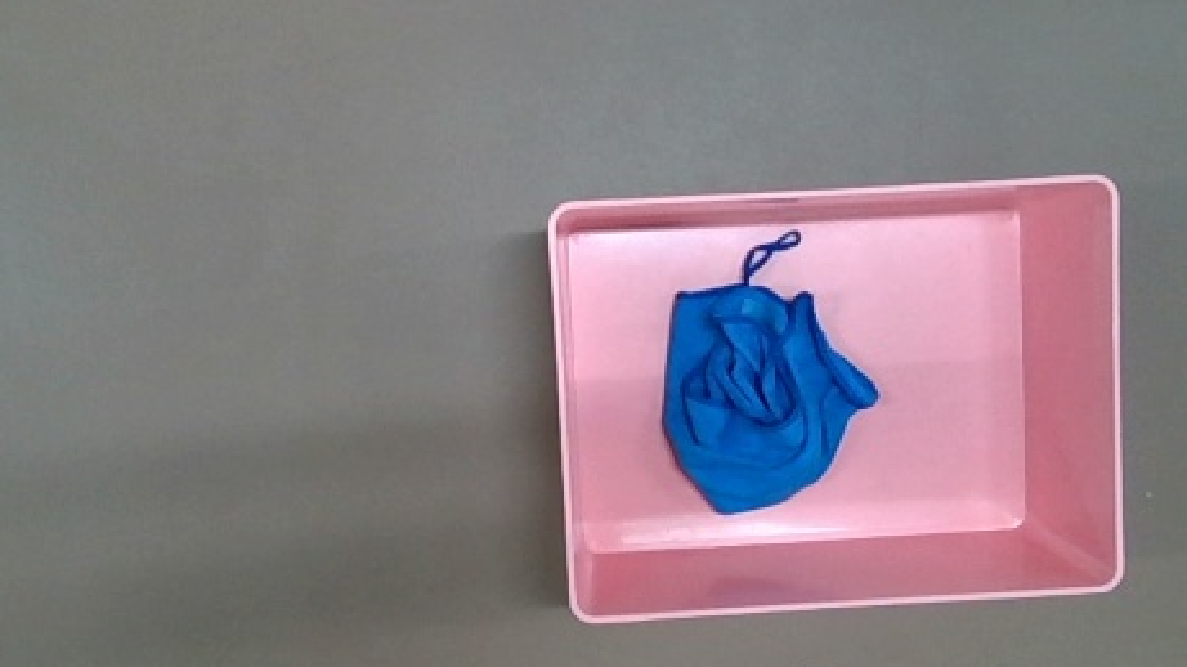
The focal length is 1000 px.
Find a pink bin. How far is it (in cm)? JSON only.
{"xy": [974, 294], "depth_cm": 65.6}
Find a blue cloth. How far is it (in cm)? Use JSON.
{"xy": [760, 403], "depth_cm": 62.3}
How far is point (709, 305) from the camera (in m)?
0.640
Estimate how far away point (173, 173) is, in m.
0.650
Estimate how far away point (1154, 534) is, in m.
0.670
